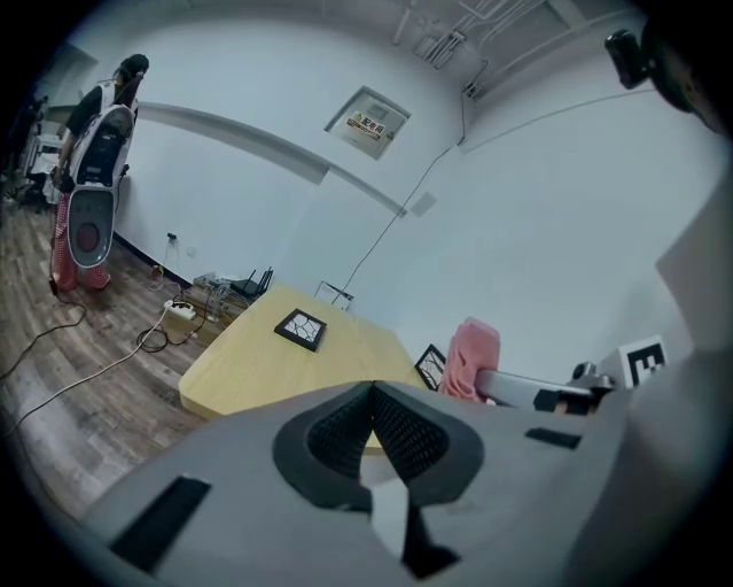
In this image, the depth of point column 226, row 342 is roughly 27.3 centimetres.
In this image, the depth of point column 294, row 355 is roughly 35.5 centimetres.
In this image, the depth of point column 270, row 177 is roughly 106.4 centimetres.
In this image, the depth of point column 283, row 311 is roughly 49.4 centimetres.
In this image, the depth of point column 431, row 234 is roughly 96.3 centimetres.
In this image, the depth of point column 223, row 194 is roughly 101.3 centimetres.
